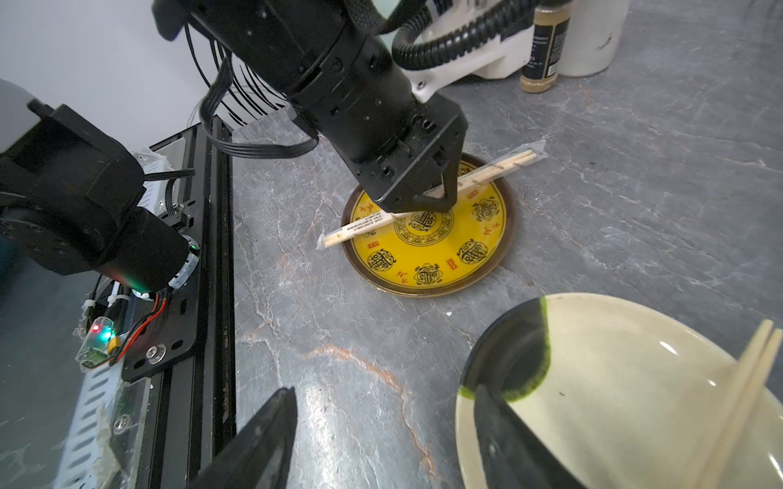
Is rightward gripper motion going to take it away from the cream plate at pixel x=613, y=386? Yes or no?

No

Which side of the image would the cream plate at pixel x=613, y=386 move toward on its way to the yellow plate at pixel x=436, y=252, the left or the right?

Left

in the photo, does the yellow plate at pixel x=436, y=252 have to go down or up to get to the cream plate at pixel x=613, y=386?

Down

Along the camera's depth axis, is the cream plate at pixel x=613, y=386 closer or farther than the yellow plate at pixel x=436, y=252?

Closer

